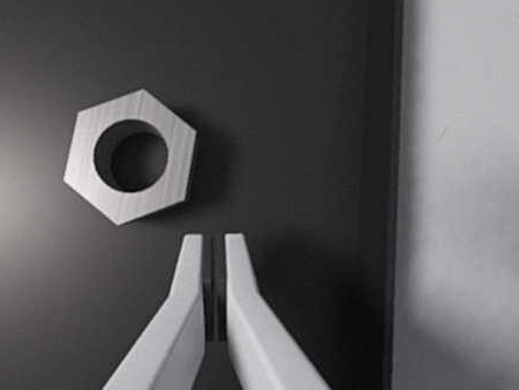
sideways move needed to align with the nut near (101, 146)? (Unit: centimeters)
Left 3.8 cm.
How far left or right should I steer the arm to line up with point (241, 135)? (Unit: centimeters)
Right 1.0 cm.
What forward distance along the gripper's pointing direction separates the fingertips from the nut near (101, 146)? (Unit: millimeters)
34 mm.
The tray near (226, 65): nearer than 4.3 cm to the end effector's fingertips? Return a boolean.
False
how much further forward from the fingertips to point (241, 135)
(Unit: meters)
0.049 m.
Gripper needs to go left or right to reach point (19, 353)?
Left.
